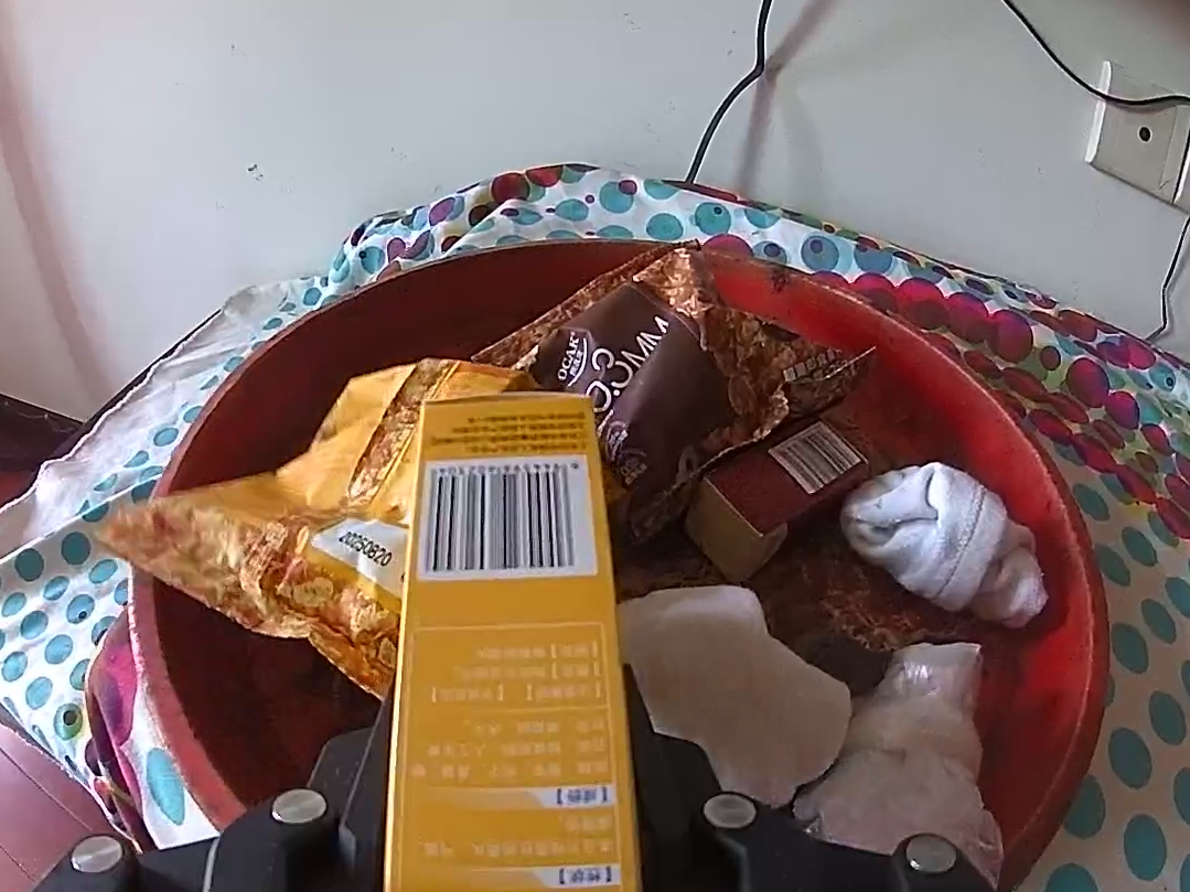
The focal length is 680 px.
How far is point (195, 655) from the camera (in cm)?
17.0
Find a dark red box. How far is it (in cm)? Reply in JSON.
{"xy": [778, 489], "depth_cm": 20.5}
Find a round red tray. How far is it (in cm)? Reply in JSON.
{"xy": [1064, 509], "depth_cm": 18.2}
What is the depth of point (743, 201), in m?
0.425
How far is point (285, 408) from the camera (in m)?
0.266
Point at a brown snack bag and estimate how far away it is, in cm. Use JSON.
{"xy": [634, 389], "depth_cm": 21.5}
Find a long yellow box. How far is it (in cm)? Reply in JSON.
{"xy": [508, 641], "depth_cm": 8.6}
